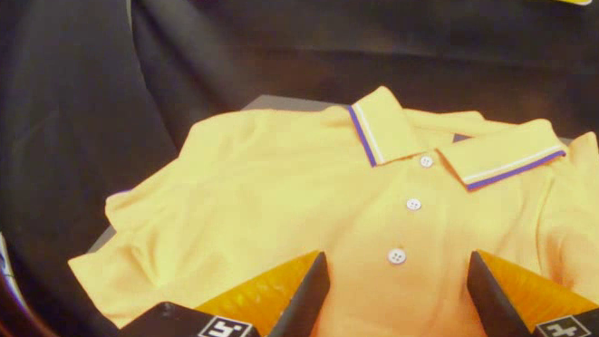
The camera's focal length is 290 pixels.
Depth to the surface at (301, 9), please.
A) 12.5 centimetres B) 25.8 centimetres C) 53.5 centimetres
C
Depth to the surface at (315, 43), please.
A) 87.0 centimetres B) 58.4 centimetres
B
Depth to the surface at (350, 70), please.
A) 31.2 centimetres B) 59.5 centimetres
B
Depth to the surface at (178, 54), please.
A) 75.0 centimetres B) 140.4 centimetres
A
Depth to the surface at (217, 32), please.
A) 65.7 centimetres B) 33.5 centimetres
A
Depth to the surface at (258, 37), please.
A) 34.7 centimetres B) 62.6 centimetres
B
